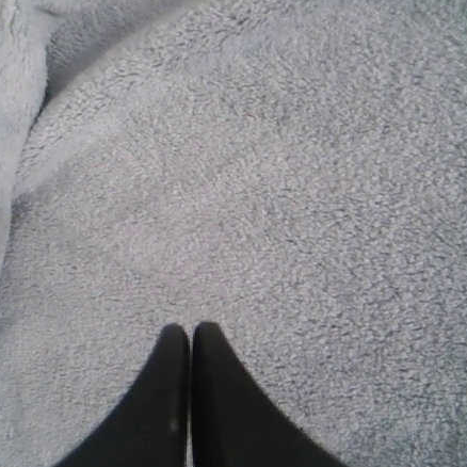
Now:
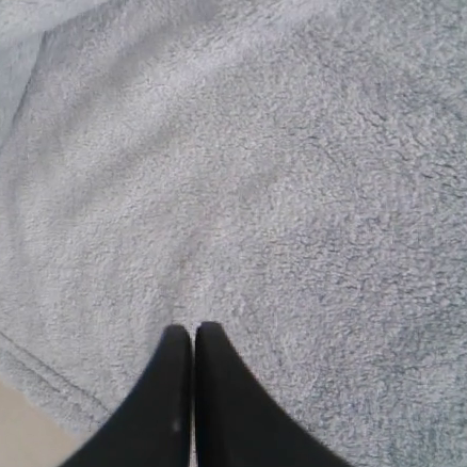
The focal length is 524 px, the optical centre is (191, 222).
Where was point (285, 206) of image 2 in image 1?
[25, 343]
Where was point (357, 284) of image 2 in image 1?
[82, 400]
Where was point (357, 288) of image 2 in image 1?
[82, 404]
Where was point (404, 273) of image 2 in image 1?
[108, 387]
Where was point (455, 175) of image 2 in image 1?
[123, 306]
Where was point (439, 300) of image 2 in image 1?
hidden
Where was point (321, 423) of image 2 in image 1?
out of view
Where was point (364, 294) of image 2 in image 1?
[87, 408]
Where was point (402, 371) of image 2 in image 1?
out of view
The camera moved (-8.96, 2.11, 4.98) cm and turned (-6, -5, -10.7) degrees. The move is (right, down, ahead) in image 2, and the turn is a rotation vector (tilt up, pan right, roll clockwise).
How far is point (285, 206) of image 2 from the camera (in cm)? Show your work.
Match in image 1: (25, 343)
Lens distortion: small
Without the rotation = (25, 343) rotated by (6, 5, 10.7) degrees = (62, 257)
Disparity in x = 62 - 285 = -223 px
Pixels from centre = 62 - 191 = -129 px
Depth = (focal length * move right - pixels from centre * move ahead) / disparity = (524 * (-8.96) - (-129) * 4.98) / (-223) = (-4695.04 - (-642.42)) / (-223) = -4052.62 / (-223) = 18.2 cm
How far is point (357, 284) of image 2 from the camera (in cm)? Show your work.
Match in image 1: (82, 400)
Lens distortion: small
Without the rotation = (82, 400) rotated by (6, 5, 10.7) degrees = (106, 321)
Disparity in x = 106 - 357 = -251 px
Pixels from centre = 106 - 191 = -85 px
Depth = (focal length * move right - pixels from centre * move ahead) / disparity = (524 * (-8.96) - (-85) * 4.98) / (-251) = (-4695.04 - (-423.3)) / (-251) = -4271.74 / (-251) = 17.0 cm
